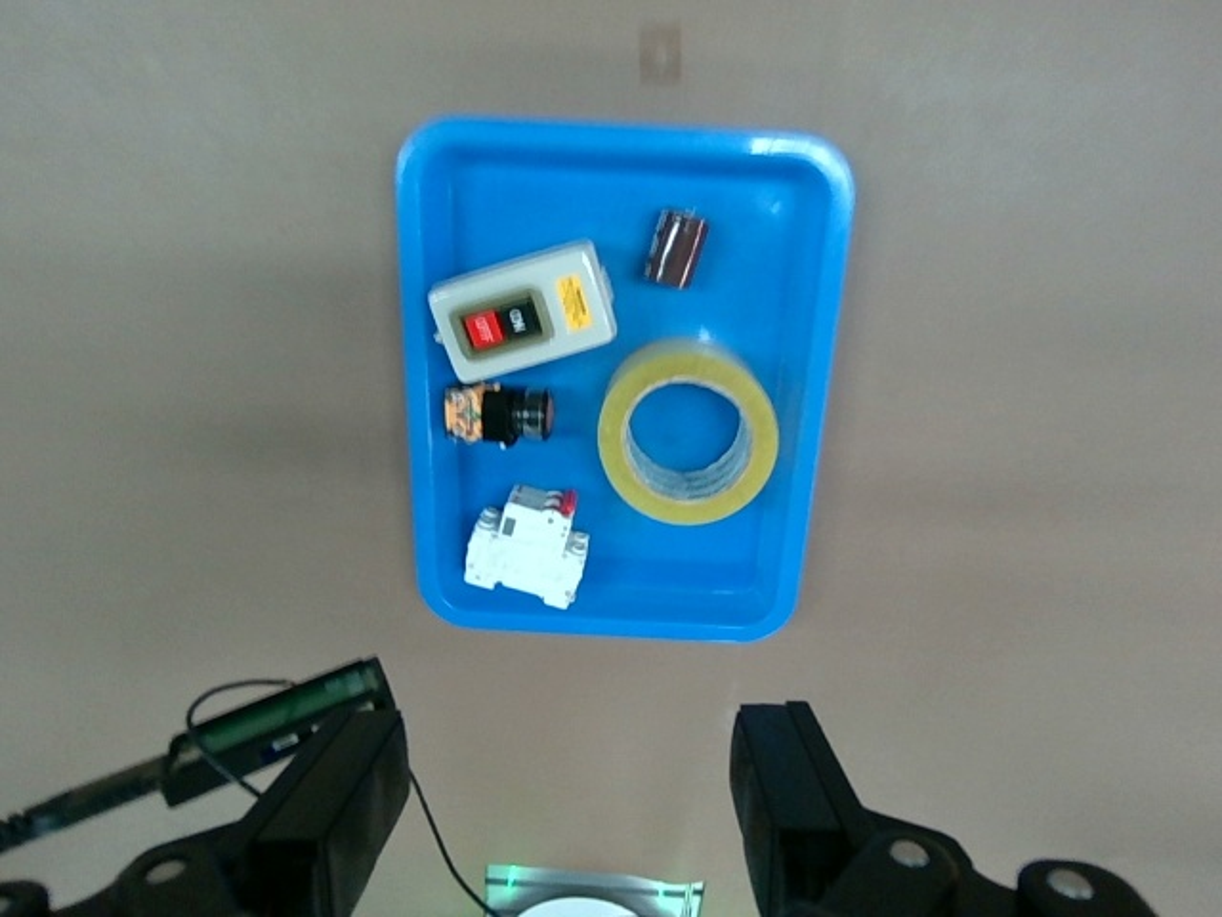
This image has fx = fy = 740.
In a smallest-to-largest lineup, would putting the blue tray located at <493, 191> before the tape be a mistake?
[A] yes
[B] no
A
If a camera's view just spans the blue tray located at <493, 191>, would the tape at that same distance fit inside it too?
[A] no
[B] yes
B
